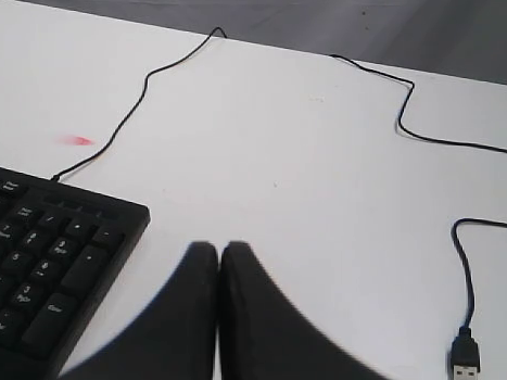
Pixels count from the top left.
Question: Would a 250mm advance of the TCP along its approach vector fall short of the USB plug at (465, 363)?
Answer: no

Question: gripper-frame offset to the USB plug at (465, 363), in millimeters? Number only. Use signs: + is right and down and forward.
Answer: [145, 145, 147]

